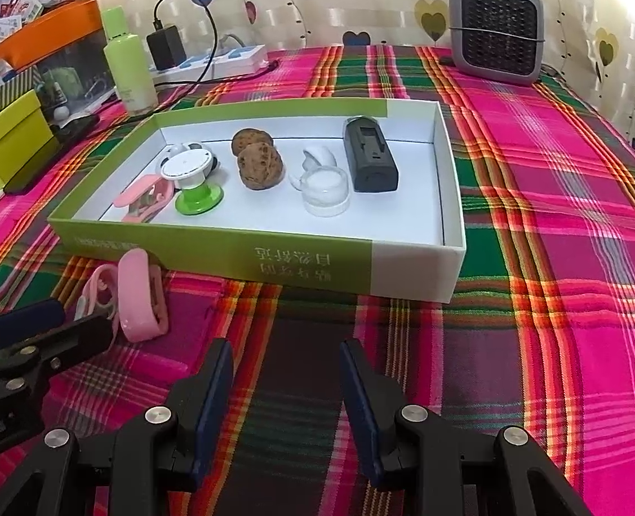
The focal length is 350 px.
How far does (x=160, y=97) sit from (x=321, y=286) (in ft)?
1.38

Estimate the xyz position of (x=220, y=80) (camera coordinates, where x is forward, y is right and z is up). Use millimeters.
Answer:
(389, -119, 227)

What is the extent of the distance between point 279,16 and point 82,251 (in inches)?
19.73

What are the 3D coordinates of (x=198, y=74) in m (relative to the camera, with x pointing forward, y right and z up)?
(0.421, -0.162, 0.262)

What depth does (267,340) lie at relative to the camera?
14.7 centimetres

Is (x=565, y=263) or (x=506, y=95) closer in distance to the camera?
(x=565, y=263)

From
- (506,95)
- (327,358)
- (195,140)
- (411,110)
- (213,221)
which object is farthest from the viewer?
(506,95)

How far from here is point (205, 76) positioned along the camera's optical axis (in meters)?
0.42

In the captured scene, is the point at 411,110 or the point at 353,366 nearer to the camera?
the point at 353,366

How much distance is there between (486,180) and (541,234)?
0.180 feet

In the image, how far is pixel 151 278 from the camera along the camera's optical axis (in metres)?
0.15

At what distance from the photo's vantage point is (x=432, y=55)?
16.57 inches

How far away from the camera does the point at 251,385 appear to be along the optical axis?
0.13m

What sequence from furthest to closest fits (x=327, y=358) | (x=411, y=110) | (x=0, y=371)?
1. (x=411, y=110)
2. (x=327, y=358)
3. (x=0, y=371)

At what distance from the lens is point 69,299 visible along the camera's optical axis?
0.576 feet

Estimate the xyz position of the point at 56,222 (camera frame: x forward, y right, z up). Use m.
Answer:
(0.171, -0.162, 0.023)

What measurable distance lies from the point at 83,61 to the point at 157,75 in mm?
215

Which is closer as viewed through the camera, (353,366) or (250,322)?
(353,366)

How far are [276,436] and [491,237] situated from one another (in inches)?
5.73

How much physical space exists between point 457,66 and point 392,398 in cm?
41.6

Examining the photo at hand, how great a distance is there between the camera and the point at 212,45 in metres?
0.54

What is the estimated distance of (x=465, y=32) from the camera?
1.025ft

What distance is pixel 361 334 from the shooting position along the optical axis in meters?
0.14
